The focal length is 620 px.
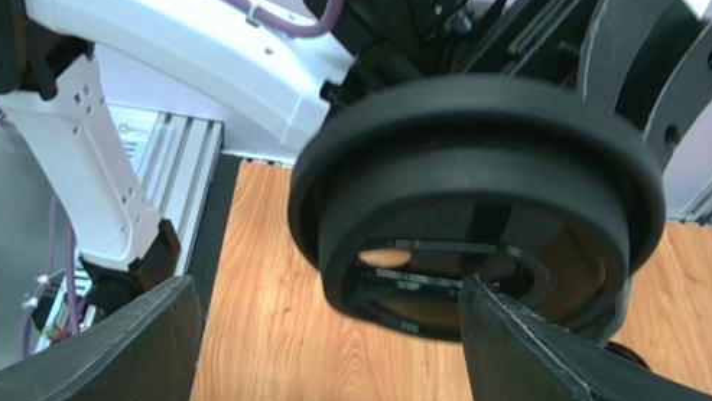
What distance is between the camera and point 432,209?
0.13m

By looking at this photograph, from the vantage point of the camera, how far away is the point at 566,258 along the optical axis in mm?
138

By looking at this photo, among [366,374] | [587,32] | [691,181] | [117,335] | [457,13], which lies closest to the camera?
[117,335]

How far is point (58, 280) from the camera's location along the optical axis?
0.67 metres

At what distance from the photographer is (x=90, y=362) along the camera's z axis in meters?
0.09

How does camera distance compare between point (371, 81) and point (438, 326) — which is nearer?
point (438, 326)

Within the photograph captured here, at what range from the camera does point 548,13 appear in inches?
8.58

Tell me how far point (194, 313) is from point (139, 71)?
756 millimetres

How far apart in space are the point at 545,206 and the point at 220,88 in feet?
0.86

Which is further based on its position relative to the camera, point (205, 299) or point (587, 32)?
point (205, 299)

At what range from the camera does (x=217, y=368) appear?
0.65m

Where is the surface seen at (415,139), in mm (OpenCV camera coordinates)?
(12, -13, 130)

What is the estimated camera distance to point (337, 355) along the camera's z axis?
2.247ft

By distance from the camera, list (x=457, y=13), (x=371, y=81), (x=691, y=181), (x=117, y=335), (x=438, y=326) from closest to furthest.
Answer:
1. (x=117, y=335)
2. (x=438, y=326)
3. (x=457, y=13)
4. (x=371, y=81)
5. (x=691, y=181)

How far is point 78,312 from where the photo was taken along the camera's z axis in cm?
64.7

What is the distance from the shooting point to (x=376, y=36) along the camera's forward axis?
30.2cm

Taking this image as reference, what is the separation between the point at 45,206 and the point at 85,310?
16.3cm

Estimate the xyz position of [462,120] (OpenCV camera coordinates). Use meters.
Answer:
(0.021, -0.016, 0.124)

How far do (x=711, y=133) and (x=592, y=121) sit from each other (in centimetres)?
84.9

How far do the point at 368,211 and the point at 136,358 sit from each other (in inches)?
2.13

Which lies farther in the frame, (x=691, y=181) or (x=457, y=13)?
(x=691, y=181)

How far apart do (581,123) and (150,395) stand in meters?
0.10

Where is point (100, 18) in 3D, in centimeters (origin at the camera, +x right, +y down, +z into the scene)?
(-14.1, -10.1, 34.0)
